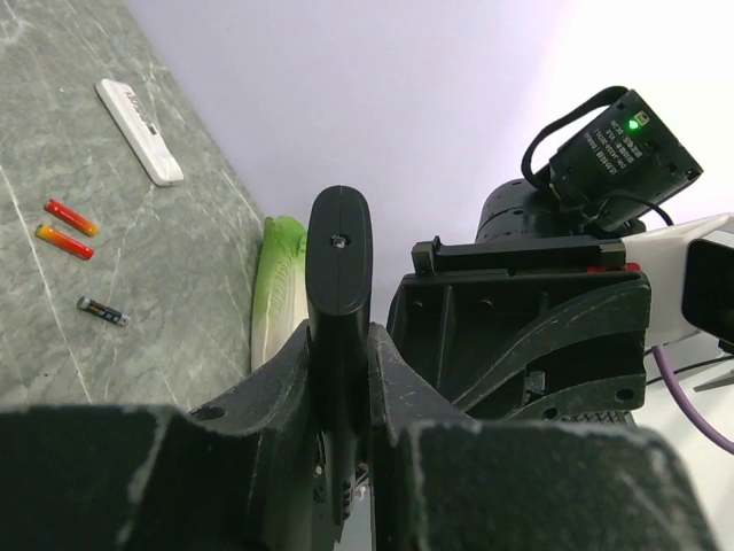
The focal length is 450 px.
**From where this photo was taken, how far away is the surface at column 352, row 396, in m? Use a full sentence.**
The distance from the camera to the surface at column 352, row 396 is 0.110 metres.

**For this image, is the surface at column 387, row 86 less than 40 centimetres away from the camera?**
Nope.

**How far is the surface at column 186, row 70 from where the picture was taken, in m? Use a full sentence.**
Along the camera's viewing axis, the surface at column 186, row 70 is 0.726 metres out.

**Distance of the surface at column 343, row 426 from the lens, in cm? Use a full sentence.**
The camera sees the surface at column 343, row 426 at a depth of 12.0 centimetres.

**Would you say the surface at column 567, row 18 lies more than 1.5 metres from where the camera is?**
Nope.

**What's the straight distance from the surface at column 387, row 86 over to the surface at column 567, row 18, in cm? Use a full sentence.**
Between the surface at column 387, row 86 and the surface at column 567, row 18, the distance is 27.7 centimetres.

